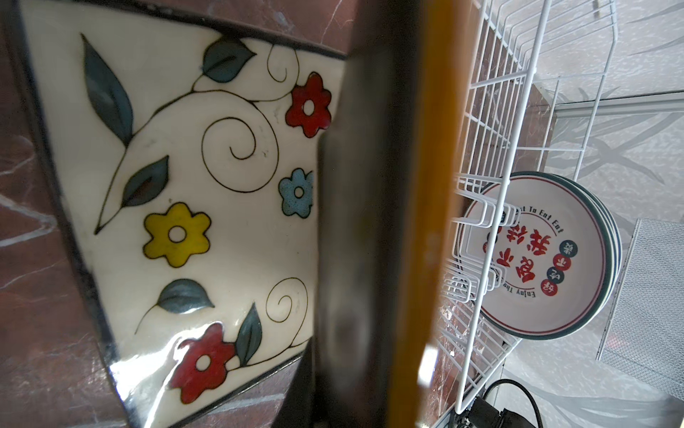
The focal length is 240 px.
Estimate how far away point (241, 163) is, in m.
0.15
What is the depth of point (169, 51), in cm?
11.6
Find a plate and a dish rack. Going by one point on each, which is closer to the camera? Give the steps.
Plate: at (554, 253), depth ≈ 28.7 cm
Dish rack: at (523, 29), depth ≈ 41.0 cm
Depths: 28.7 < 41.0
Closer to the camera: plate
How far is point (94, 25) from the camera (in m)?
0.10
